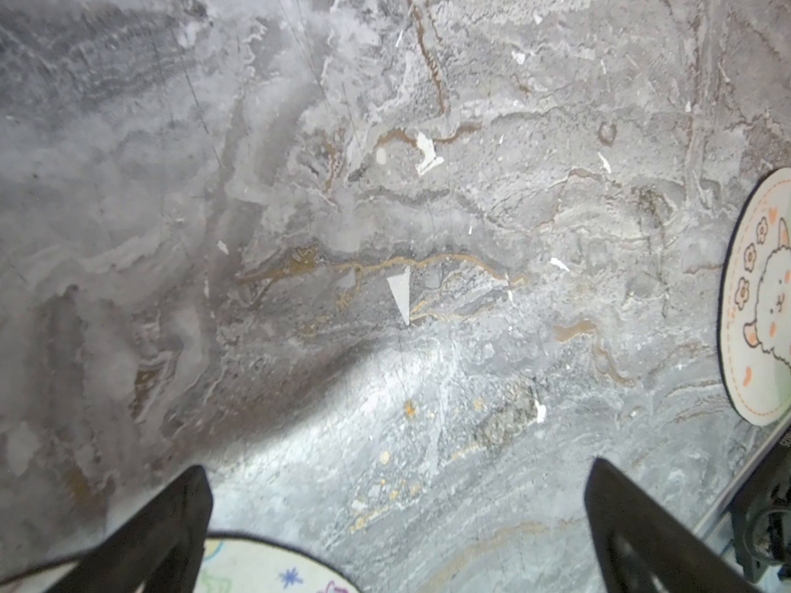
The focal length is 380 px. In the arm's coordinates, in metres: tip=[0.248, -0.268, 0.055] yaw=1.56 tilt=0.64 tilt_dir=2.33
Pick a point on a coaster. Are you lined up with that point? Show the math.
Coaster: pixel (777, 279)
Where the gripper would land if lowered straight down: (344, 414)
Offset right in the image ~ 0.337 m
Offset up in the image ~ 0.029 m
Image right, in the arm's axes = (cos(yaw), sin(yaw)) = (cos(1.56), sin(1.56)) = (0.011, 1.000)
Image up, in the arm's axes = (-sin(yaw), cos(yaw)) = (-1.000, 0.011)
Move = offset right * image right + offset up * image up = 0.337 * (0.011, 1.000) + 0.029 * (-1.000, 0.011) = (-0.025, 0.337) m
Target = tip + move = (0.248, -0.268) + (-0.025, 0.337) = (0.223, 0.069) m
Distance to move = sqrt((-0.025)**2 + 0.337**2) = 0.338 m
Lined up (within 0.02 m)? 0.338 >= 0.02, so no
